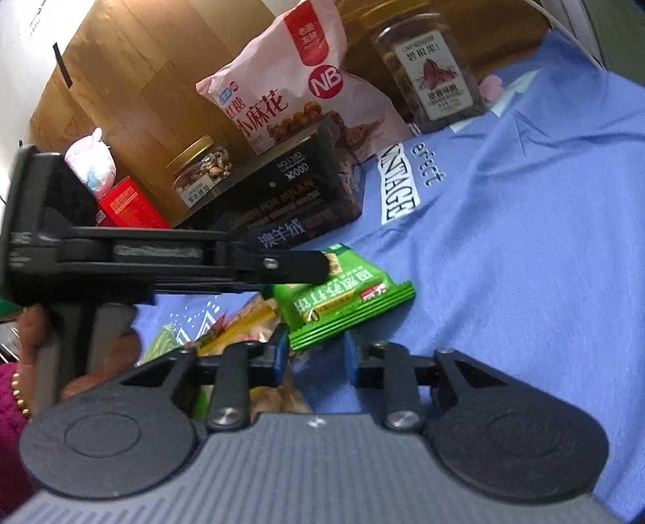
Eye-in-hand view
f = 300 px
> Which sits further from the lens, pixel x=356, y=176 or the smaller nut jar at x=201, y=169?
smaller nut jar at x=201, y=169
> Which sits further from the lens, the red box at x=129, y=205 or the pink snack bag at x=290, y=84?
red box
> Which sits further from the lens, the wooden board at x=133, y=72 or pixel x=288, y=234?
wooden board at x=133, y=72
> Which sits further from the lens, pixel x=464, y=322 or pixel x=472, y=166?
pixel x=472, y=166
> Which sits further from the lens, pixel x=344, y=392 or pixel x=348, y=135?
pixel x=348, y=135
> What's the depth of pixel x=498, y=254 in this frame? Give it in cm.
13.9
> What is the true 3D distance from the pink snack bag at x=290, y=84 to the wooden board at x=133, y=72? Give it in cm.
31.4
